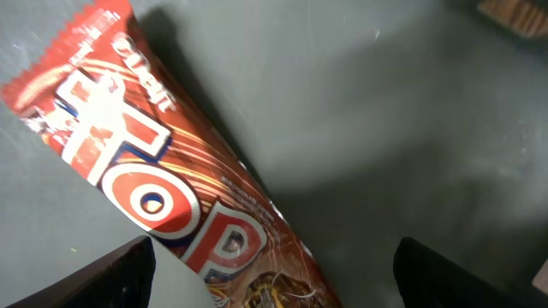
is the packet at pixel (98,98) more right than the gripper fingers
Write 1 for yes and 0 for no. 0
